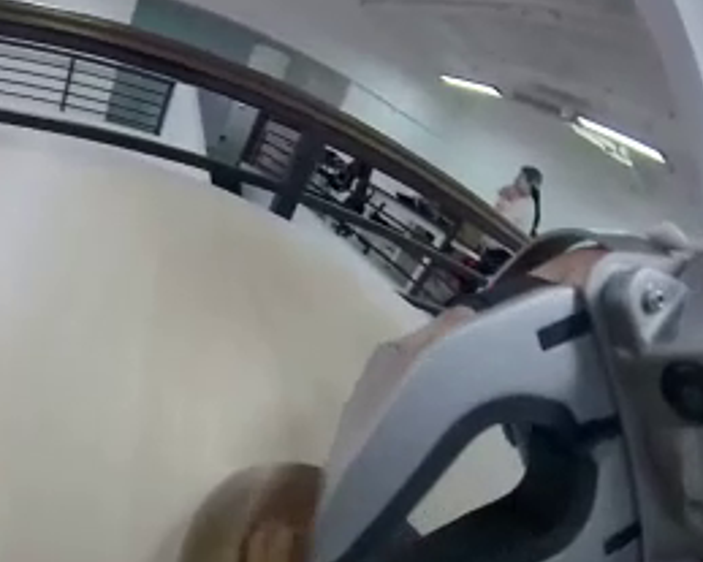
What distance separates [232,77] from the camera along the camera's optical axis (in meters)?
0.887

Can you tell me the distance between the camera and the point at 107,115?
5.293 metres

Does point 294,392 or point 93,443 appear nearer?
point 93,443

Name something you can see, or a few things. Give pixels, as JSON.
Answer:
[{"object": "bowl", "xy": [253, 525]}]

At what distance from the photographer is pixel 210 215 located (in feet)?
1.875

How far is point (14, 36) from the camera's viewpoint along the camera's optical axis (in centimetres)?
60.1

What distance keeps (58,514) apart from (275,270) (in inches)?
15.84

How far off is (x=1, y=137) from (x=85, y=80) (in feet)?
19.520

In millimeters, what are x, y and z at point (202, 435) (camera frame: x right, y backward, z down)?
(-77, -200, 83)

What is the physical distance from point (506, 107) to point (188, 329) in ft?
26.158

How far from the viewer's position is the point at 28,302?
21.1 cm

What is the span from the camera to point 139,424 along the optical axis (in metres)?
0.180

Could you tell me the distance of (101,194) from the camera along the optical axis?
0.446 metres

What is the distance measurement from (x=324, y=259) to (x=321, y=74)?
22.933 ft

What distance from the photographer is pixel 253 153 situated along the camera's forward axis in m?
6.746

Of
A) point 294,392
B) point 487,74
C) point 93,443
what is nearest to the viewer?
point 93,443

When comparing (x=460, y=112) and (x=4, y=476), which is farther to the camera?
(x=460, y=112)

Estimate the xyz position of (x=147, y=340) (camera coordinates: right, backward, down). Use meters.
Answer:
(-0.132, -0.246, 0.036)
